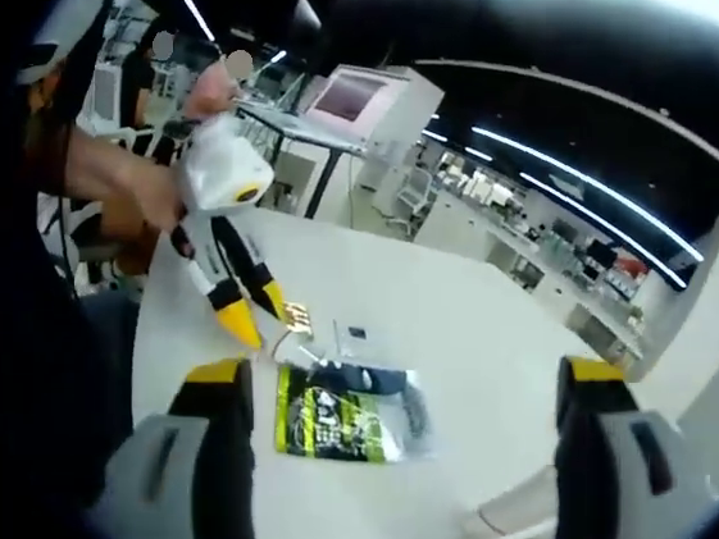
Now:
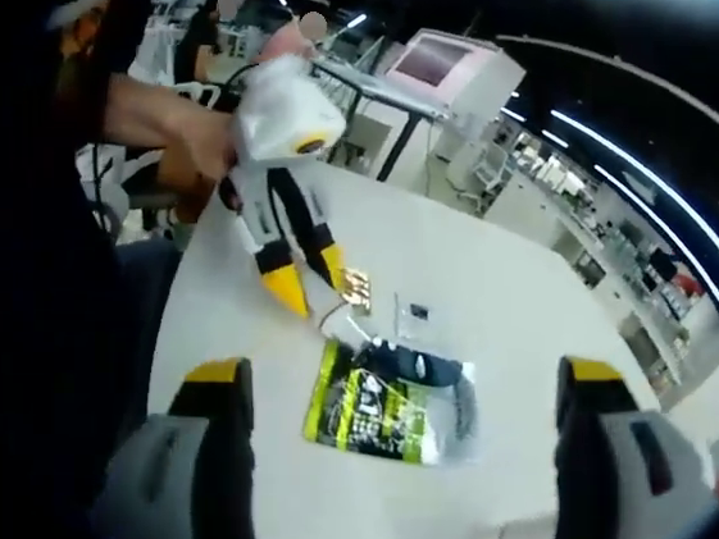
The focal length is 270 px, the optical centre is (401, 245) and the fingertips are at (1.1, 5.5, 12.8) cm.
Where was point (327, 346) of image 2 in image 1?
[280, 371]
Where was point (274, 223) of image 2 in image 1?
[222, 264]
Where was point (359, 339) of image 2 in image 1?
[309, 361]
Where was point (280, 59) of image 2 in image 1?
[218, 120]
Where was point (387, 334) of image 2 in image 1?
[332, 355]
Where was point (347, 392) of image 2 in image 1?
[305, 407]
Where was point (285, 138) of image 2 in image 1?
[226, 190]
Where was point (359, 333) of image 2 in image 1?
[309, 356]
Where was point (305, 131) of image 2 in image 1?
[242, 182]
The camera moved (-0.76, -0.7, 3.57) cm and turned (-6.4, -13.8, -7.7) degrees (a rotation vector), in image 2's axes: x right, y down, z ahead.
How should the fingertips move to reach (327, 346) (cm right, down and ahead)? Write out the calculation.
Same point in image 1: (280, 371)
Lens distortion: too large to triangulate
Depth by eye ~ 21.2 cm
Right of the camera ~ -6.3 cm
Down from the camera ~ 8.6 cm
From the fingertips = (right, down, depth) - fingertips = (-6.3, 8.6, 21.2) - (1.1, 5.5, 12.8) = (-7.4, 3.1, 8.4) cm
Is that point where the fingertips would close? no
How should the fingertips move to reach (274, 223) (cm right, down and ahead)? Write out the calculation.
Same point in image 1: (222, 264)
Lens distortion: too large to triangulate
Depth by eye ~ 19.1 cm
Right of the camera ~ -9.7 cm
Down from the camera ~ -1.7 cm
From the fingertips = (right, down, depth) - fingertips = (-9.7, -1.7, 19.1) - (1.1, 5.5, 12.8) = (-10.8, -7.2, 6.3) cm
Is that point where the fingertips would close? no
